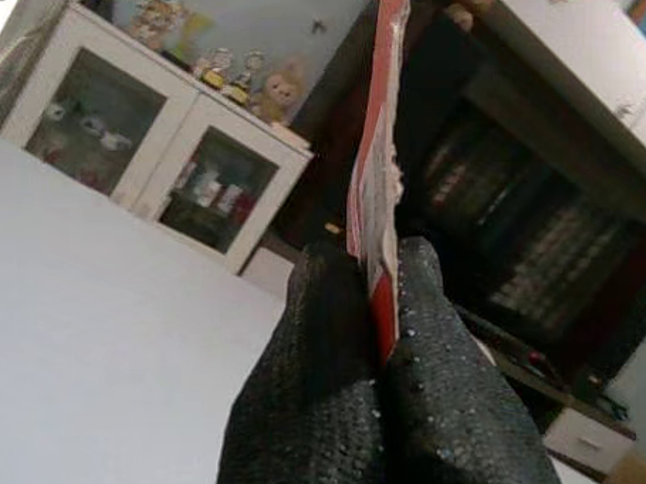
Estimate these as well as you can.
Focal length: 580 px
At what distance from the camera does the point at (378, 374) appear?
A. 5 inches B. 3 inches
B.
So how far away from us is the point at (63, 34) in this picture?
A. 28 inches B. 50 inches
B.
For the point at (379, 452) and the point at (176, 152), whose distance to the camera is larger?
A. the point at (379, 452) B. the point at (176, 152)
B.
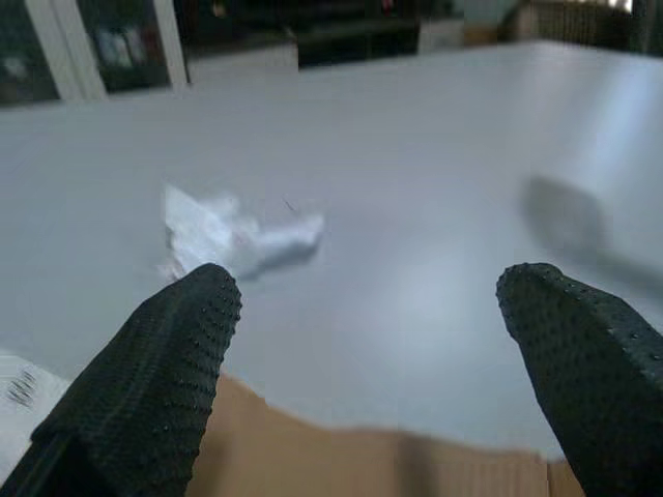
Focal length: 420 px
At what distance from the camera does the point at (598, 225) appear?
A. 12 inches B. 48 inches C. 24 inches D. 6 inches
A.
So how far away from us is the point at (45, 387) in this picture?
A. 10 inches B. 6 inches
B.
For the point at (607, 389) and the point at (55, 19), whose distance to the camera is larger?
A. the point at (55, 19) B. the point at (607, 389)
A.
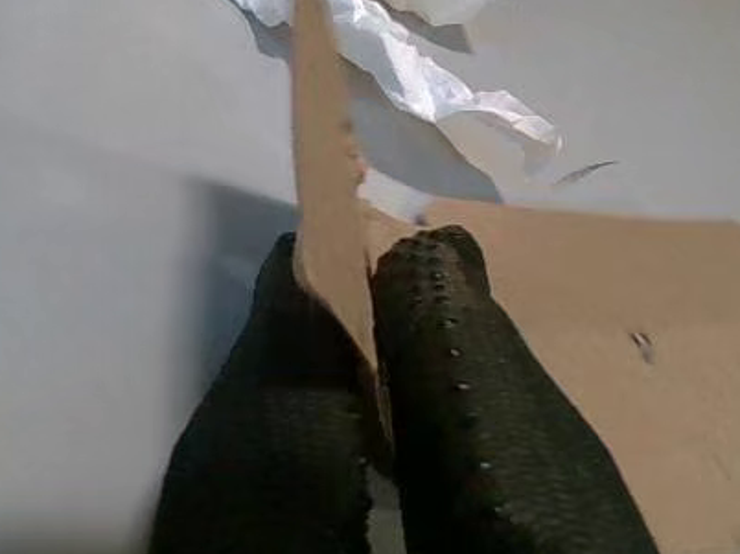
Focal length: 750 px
At what distance from the camera does the point at (514, 54) appear?
A. 8 inches B. 4 inches
A.
So how far away from us is the point at (328, 365) in this picture? A rough figure will do.
3 inches
For the point at (306, 418) and the point at (656, 240), whose distance to the camera is larger?
A. the point at (306, 418) B. the point at (656, 240)
B.
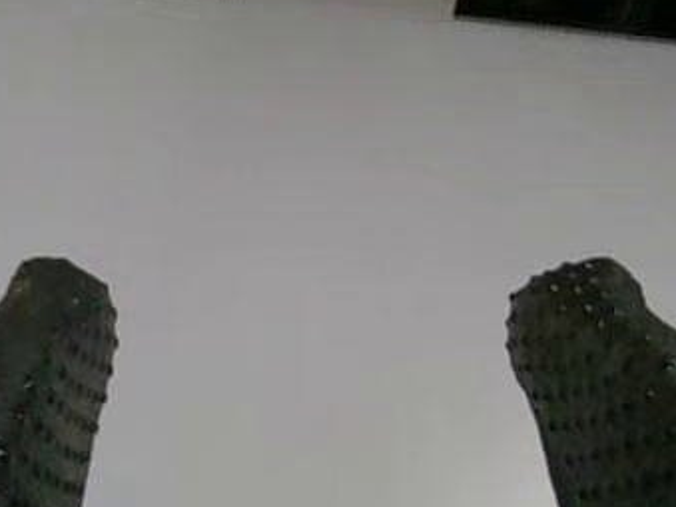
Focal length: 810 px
At what distance from the camera does the point at (653, 342) appear?
A. 3 inches B. 17 inches C. 10 inches D. 6 inches
A.
So how far away from us is the point at (52, 476) in this picture?
A. 3 inches B. 2 inches
A.
For the point at (625, 392) and the point at (250, 496), whose distance to the camera is larger?
A. the point at (625, 392) B. the point at (250, 496)
B.
